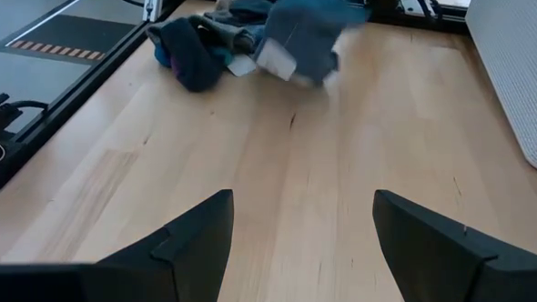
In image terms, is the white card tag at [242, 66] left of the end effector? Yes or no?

yes

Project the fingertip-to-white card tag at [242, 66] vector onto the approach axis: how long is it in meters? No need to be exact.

0.31

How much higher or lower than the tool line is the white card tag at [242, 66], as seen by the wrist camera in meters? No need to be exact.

0.03 up

